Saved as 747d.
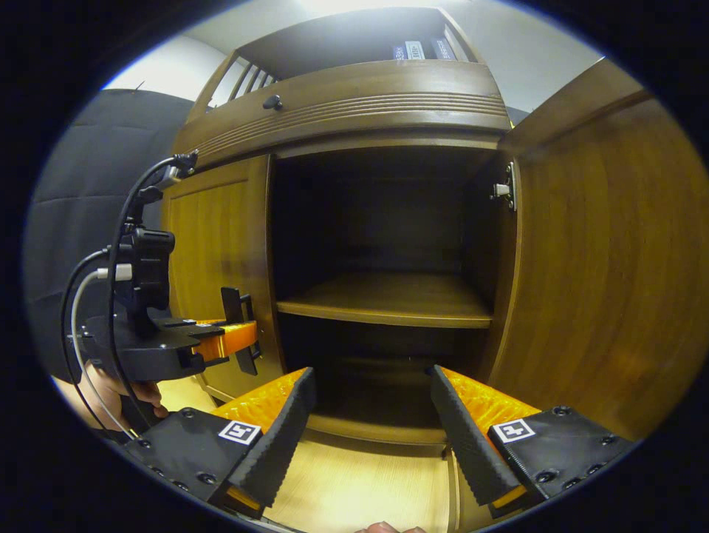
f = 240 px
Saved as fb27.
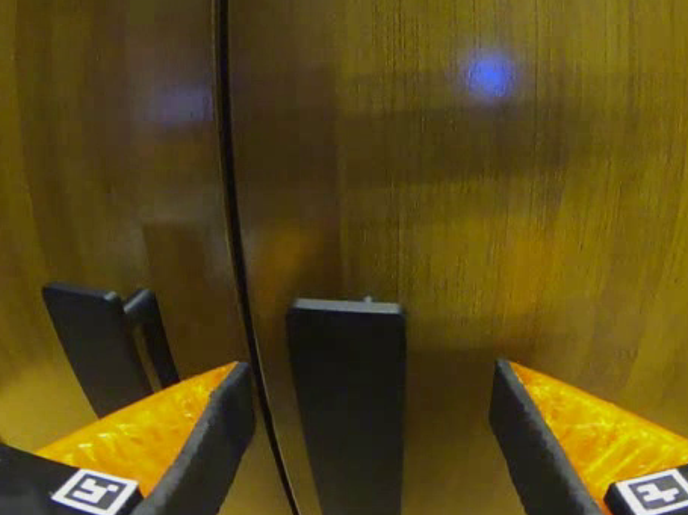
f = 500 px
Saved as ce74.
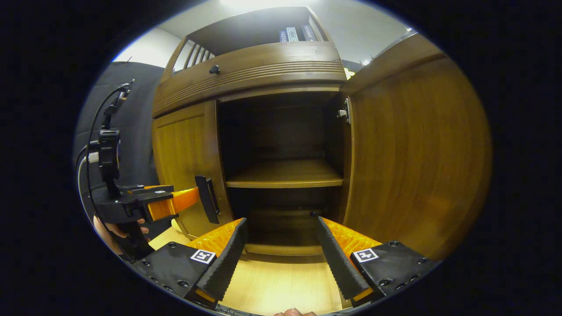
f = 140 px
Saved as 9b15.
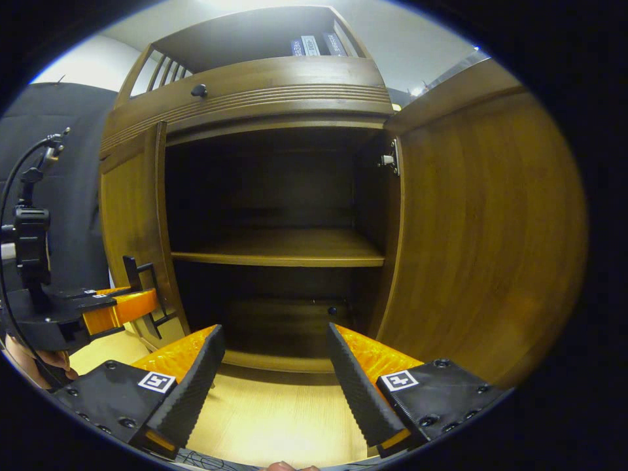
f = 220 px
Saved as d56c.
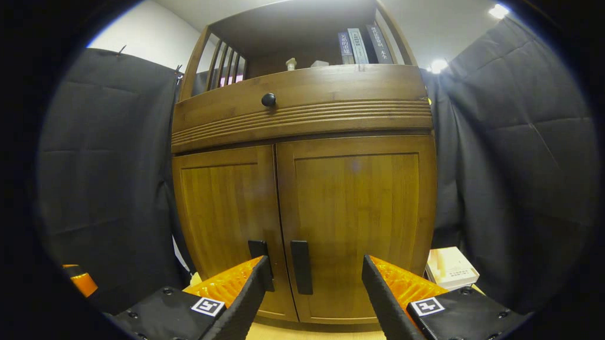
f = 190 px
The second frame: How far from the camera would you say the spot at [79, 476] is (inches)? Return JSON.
{"answer_in": 3.1}

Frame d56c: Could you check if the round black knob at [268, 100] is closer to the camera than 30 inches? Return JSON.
{"answer": true}

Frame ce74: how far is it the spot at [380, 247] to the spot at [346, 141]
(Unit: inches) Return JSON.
{"answer_in": 9.5}

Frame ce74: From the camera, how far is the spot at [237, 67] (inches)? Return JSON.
{"answer_in": 9.4}

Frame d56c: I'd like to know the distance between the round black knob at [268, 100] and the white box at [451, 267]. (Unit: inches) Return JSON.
{"answer_in": 30.3}

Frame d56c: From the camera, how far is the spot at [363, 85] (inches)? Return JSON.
{"answer_in": 11.2}

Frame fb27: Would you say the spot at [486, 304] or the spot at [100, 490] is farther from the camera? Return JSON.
{"answer": "spot at [486, 304]"}

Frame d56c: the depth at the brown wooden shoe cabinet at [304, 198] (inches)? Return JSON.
{"answer_in": 12.4}

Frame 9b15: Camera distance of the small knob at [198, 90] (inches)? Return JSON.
{"answer_in": 8.3}

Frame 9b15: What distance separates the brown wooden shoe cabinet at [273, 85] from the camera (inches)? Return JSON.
{"answer_in": 9.0}

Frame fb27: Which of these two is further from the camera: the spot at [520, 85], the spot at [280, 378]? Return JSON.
{"answer": "spot at [280, 378]"}

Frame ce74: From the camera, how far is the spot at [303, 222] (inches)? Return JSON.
{"answer_in": 21.3}

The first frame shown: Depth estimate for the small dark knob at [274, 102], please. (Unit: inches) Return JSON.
{"answer_in": 8.9}

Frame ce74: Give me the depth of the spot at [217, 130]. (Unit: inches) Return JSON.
{"answer_in": 10.9}

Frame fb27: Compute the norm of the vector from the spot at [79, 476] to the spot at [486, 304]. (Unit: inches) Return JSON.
{"answer_in": 4.9}

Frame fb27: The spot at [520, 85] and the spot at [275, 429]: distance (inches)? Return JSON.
{"answer_in": 6.8}

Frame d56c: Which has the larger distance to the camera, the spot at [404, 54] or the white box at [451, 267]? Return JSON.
{"answer": "white box at [451, 267]"}

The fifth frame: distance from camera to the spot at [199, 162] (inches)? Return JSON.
{"answer_in": 14.1}

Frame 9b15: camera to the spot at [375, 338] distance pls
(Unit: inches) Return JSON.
{"answer_in": 11.7}

